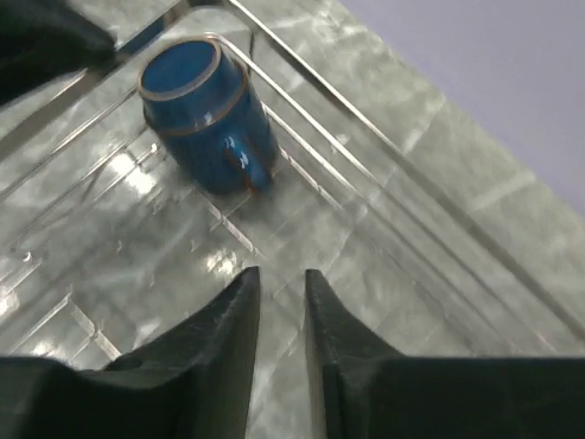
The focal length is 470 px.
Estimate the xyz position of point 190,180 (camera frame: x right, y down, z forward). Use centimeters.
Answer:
(-7.5, -2.9, 34.6)

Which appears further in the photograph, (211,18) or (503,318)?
(211,18)

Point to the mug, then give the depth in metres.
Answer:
[201, 107], 0.243 metres

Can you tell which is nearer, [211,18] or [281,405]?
[281,405]

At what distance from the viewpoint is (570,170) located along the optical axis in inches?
13.16

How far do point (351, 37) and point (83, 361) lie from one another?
0.315 m

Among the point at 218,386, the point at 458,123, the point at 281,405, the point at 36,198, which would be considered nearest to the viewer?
the point at 218,386

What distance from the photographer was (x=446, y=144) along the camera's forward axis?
36.0 cm

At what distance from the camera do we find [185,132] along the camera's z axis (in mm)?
249

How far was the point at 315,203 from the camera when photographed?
34.7cm

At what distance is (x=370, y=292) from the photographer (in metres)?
0.334

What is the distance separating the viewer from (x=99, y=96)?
14.08 inches

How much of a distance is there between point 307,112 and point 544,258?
0.209m

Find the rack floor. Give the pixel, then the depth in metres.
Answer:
(87,260), 0.331 metres

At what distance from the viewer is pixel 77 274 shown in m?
0.329

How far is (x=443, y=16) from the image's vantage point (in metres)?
0.331

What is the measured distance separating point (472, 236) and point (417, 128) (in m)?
0.093

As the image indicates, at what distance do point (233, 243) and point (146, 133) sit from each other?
0.108 m

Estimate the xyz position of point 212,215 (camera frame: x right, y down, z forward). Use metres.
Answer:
(-0.058, -0.003, 0.342)
